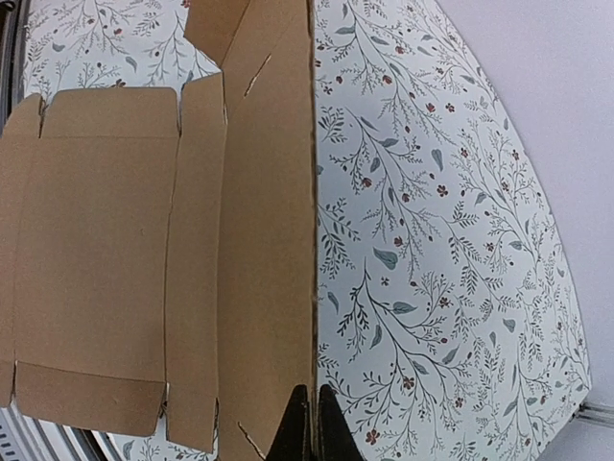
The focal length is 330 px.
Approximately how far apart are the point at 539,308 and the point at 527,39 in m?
0.430

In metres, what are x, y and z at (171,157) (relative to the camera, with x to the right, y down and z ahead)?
(-0.136, -0.070, 0.300)

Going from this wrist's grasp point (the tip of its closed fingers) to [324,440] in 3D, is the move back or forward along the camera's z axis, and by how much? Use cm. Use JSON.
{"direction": "back", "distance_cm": 2.9}

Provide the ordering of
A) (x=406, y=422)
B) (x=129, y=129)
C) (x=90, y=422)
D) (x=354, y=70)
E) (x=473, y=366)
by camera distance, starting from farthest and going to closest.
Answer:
(x=354, y=70)
(x=473, y=366)
(x=406, y=422)
(x=129, y=129)
(x=90, y=422)

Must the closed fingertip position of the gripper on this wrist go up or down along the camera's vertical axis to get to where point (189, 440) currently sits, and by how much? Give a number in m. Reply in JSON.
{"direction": "down", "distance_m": 0.149}

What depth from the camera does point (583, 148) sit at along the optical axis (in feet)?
1.214

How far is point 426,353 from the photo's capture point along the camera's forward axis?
35.3 cm

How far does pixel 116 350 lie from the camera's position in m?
0.257

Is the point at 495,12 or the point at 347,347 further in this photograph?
the point at 495,12

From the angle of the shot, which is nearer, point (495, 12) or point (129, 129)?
point (129, 129)

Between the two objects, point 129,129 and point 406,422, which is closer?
point 129,129

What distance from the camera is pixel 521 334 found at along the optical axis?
1.303 ft

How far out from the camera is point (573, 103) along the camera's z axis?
35.9cm

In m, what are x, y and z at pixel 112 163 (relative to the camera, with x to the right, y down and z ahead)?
(-0.198, -0.066, 0.287)

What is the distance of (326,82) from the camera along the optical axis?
1.276 feet

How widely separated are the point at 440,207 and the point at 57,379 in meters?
0.479

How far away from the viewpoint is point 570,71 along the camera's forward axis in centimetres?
34.1

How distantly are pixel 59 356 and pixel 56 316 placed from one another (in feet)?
0.132

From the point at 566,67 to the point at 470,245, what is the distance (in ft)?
1.052

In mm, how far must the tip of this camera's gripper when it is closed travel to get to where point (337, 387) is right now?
256

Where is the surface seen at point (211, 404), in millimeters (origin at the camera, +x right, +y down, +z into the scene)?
(-88, 160, 260)

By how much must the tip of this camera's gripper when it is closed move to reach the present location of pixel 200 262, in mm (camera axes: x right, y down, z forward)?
(-99, -22, 194)

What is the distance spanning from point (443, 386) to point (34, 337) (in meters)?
0.467

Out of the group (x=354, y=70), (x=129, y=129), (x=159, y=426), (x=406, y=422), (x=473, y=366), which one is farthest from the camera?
(x=354, y=70)

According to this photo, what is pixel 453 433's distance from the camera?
1.122ft

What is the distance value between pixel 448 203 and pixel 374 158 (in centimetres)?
11.6

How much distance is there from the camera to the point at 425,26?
0.471 metres
